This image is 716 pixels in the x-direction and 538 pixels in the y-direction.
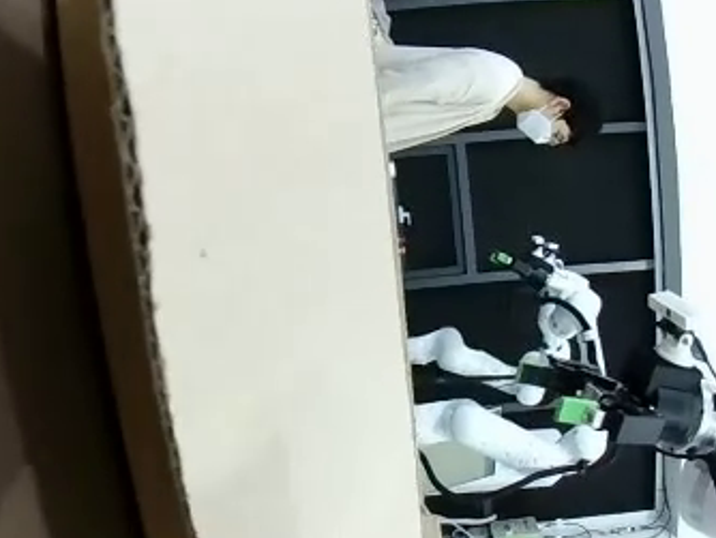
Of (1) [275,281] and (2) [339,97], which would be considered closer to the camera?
(1) [275,281]

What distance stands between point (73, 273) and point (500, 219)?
4.870 m

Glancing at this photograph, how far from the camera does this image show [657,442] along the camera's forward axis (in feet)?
2.210

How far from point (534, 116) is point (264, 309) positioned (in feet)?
7.613

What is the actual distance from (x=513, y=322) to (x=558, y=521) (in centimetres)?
148.5

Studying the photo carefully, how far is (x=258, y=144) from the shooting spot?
16.3 cm

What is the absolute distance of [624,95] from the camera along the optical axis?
4708 millimetres

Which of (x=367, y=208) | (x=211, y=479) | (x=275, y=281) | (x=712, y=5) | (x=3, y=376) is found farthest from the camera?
(x=712, y=5)

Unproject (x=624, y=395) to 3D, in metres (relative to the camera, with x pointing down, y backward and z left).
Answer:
(0.117, -0.712, -0.259)

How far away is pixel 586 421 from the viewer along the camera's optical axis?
67.3 centimetres

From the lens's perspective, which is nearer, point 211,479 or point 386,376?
point 211,479

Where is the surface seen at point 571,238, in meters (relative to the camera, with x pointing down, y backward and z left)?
(-0.221, -4.953, -1.391)

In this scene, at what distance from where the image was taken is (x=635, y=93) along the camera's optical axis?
4.693m

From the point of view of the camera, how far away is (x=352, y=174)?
8.44 inches

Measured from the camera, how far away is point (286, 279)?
0.171 m

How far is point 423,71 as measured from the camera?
6.927 feet

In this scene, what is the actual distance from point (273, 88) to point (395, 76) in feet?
6.497

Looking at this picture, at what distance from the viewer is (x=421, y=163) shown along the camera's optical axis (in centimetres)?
515.7

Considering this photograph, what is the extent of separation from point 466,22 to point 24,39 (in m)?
4.793

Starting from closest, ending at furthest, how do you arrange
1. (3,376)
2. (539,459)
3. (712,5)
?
(3,376), (539,459), (712,5)

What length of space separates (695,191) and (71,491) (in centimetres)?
482.3

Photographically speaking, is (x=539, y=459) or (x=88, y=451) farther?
(x=539, y=459)

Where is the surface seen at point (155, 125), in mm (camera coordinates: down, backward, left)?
(-25, -128, 34)
